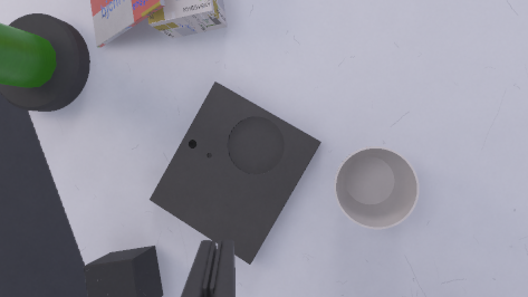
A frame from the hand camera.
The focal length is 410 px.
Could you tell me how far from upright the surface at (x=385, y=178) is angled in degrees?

90 deg

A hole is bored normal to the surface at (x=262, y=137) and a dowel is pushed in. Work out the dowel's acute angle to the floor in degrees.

90 deg

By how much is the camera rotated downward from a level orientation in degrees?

81 deg

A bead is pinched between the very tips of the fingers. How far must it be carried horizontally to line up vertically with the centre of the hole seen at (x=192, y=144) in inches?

3.4 in

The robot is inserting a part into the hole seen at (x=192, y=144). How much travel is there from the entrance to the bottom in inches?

0.4 in

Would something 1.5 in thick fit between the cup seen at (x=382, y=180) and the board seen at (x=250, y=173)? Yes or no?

no

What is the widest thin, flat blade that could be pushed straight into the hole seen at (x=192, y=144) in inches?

0.3 in

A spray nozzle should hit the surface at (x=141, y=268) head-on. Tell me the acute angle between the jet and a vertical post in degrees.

90 deg

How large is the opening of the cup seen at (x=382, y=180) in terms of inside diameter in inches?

2.2 in

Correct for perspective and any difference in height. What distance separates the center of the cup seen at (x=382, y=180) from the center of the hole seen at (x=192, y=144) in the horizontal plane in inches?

6.0 in

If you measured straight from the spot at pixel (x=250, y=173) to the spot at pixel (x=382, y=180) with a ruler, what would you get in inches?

4.3 in

